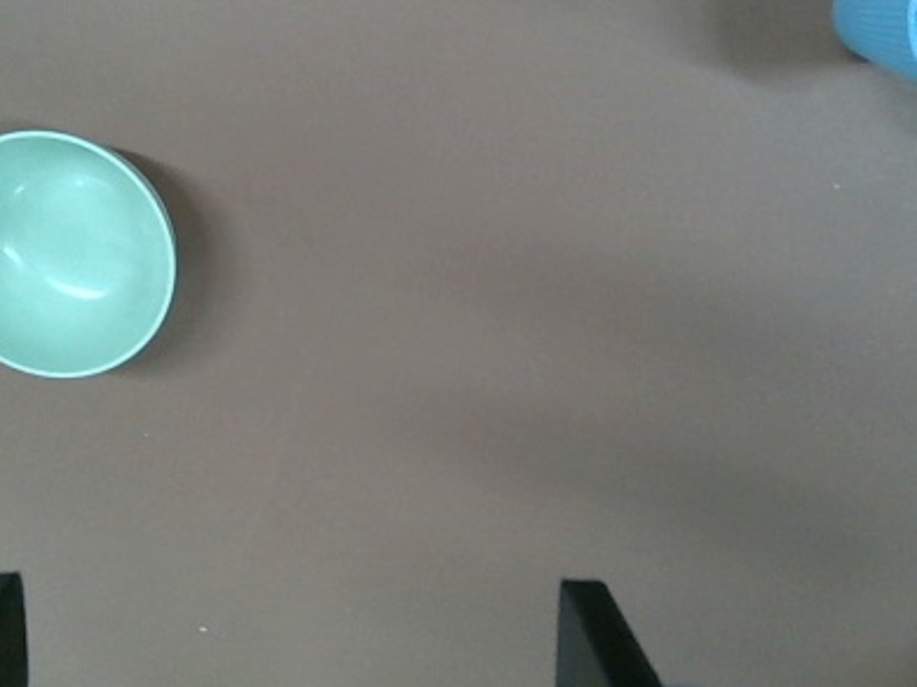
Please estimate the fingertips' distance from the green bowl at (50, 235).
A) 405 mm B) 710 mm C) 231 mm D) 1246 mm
A
